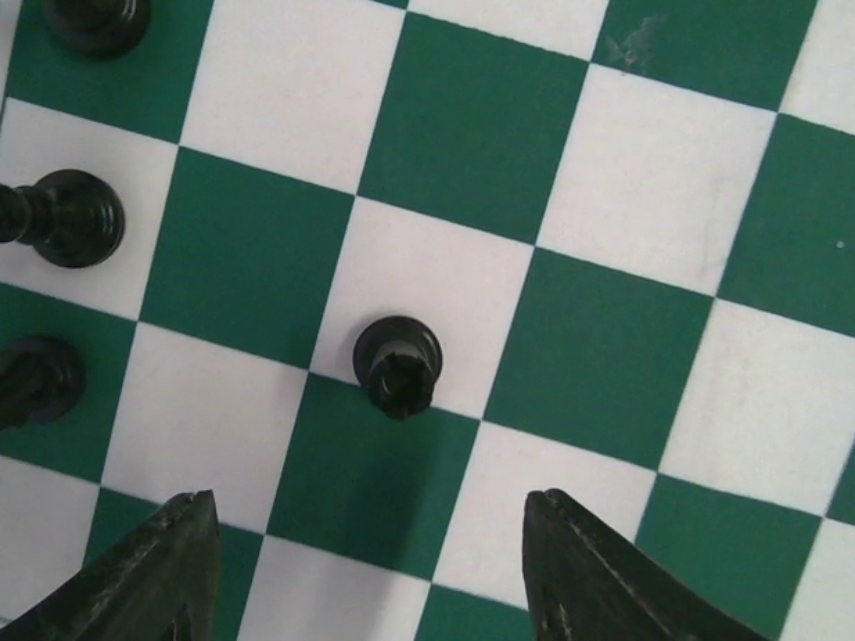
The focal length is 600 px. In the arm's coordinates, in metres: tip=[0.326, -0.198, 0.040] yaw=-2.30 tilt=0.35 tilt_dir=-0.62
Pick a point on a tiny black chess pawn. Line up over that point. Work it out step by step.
Tiny black chess pawn: at (398, 363)
Going straight down, the gripper lands at: (374, 459)
Gap right in the image: about 0.006 m
Gap up in the image: about 0.025 m
Image right, in the arm's axes = (cos(yaw), sin(yaw)) = (cos(-2.30), sin(-2.30)) = (-0.666, -0.746)
Image up, in the arm's axes = (-sin(yaw), cos(yaw)) = (0.746, -0.666)
Move = gap right * image right + gap up * image up = 0.006 * (-0.666, -0.746) + 0.025 * (0.746, -0.666) = (0.015, -0.021) m
New position = tip + move = (0.326, -0.198) + (0.015, -0.021) = (0.341, -0.219) m
Length of the move = sqrt(0.015^2 + (-0.021)^2) = 0.026 m
Lined up to begin with (within 0.02 m)? 0.026 >= 0.02, so no
